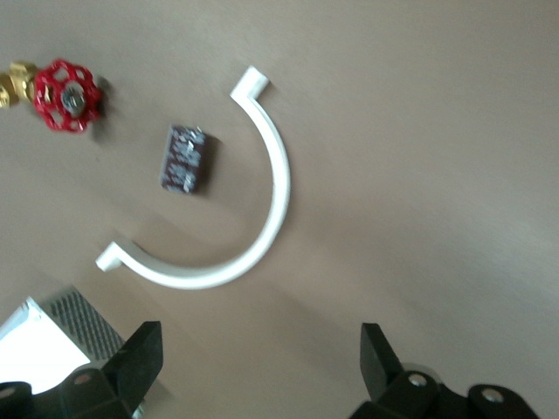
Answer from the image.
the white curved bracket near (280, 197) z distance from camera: 242 mm.
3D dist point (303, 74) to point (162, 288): 210 mm.
